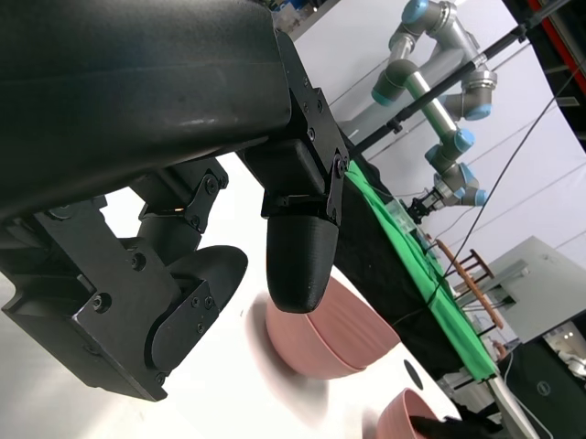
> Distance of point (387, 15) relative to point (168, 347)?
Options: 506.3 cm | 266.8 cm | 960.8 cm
266.8 cm
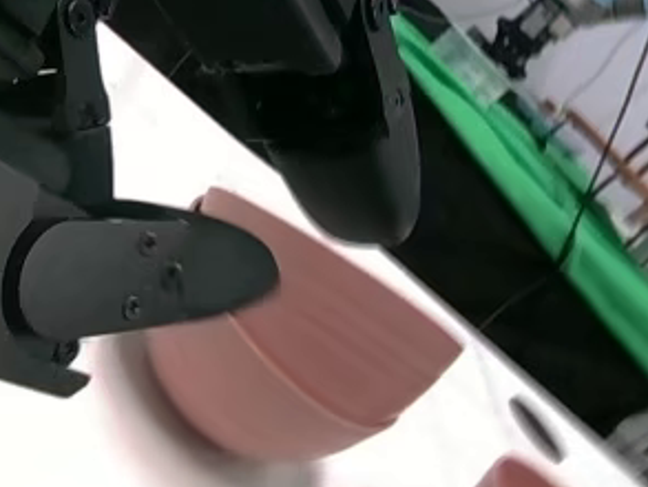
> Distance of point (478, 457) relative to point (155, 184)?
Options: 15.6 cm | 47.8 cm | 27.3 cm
27.3 cm
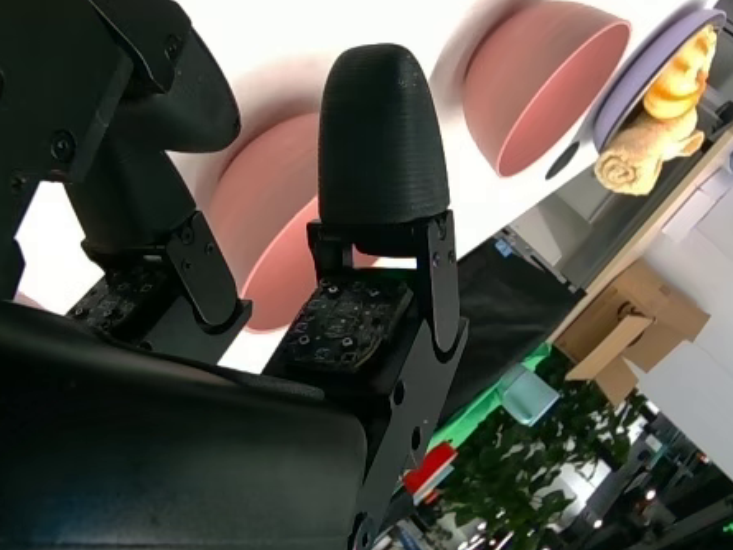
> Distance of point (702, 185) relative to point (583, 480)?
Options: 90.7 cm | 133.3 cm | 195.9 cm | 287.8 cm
287.8 cm
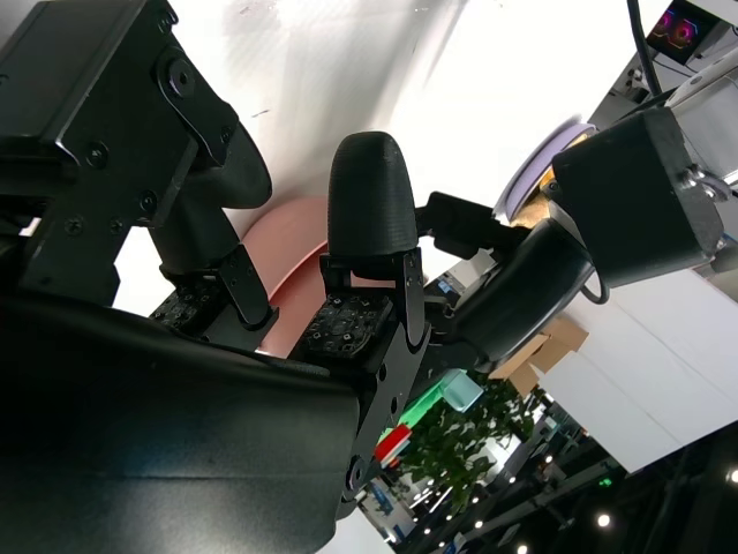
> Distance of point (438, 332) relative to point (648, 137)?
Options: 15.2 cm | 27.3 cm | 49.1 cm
15.2 cm
